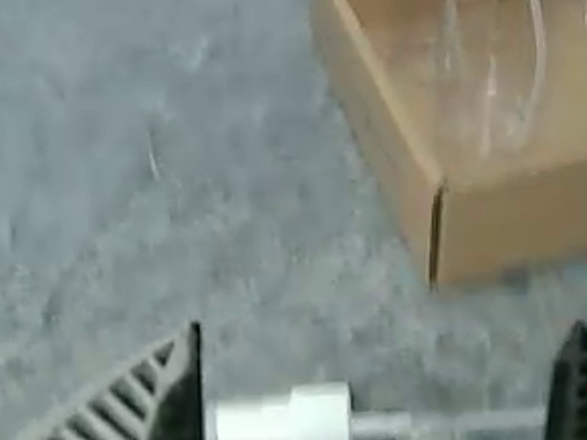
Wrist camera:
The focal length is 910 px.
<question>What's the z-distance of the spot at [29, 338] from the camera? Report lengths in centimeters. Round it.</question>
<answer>Approximately 27 centimeters</answer>
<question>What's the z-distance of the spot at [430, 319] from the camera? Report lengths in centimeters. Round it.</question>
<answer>Approximately 26 centimeters</answer>
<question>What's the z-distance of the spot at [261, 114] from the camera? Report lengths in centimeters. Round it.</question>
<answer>Approximately 32 centimeters</answer>
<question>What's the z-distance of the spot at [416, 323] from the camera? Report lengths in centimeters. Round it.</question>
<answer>Approximately 26 centimeters</answer>
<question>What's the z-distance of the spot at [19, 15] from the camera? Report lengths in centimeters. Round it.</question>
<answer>Approximately 37 centimeters</answer>
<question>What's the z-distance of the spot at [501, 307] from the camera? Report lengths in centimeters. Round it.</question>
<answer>Approximately 26 centimeters</answer>
